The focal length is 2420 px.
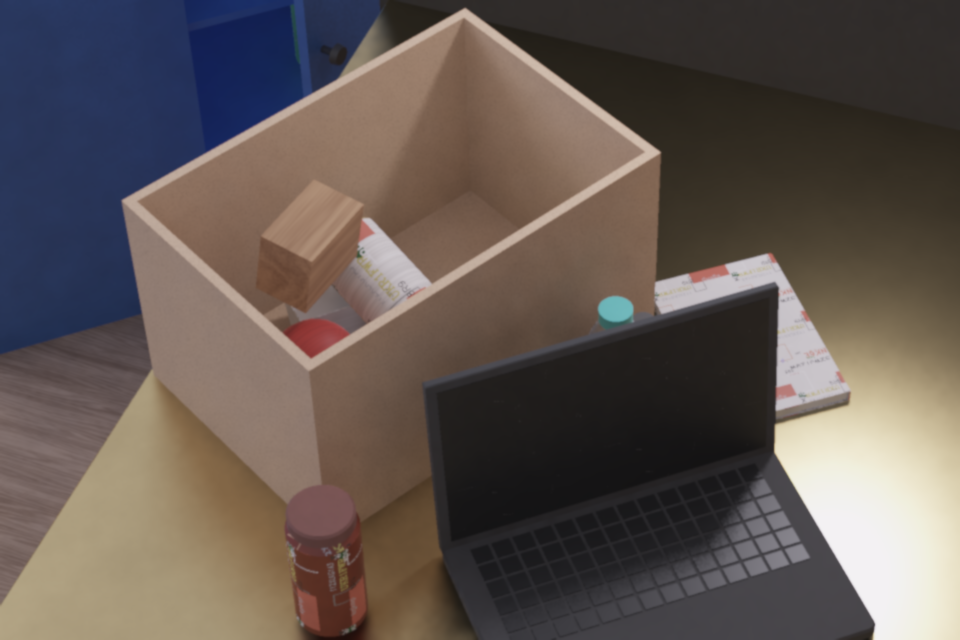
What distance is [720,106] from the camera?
243.6 centimetres

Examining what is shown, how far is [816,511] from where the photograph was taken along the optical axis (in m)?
2.08

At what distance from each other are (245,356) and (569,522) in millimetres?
311

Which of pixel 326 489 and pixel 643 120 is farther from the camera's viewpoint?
pixel 643 120

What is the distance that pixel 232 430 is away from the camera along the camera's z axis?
211.2 centimetres

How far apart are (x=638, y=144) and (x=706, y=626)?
416 millimetres

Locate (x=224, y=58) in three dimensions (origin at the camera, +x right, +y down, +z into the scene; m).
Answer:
(-0.367, -0.375, 3.467)

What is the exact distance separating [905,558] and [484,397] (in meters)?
0.39

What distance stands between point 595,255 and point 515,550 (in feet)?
0.87

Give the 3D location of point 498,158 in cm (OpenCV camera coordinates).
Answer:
(1.7, -15.2, 228.0)

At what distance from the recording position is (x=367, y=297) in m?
2.12

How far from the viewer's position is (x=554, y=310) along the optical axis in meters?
2.10

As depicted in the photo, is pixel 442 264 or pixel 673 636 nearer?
pixel 673 636

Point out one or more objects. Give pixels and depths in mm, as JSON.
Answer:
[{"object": "laptop", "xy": [634, 488], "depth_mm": 2076}]

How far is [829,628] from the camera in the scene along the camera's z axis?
6.484 feet

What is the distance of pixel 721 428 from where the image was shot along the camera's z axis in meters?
2.07

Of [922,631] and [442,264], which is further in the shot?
[442,264]

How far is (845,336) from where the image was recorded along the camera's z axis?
2215mm
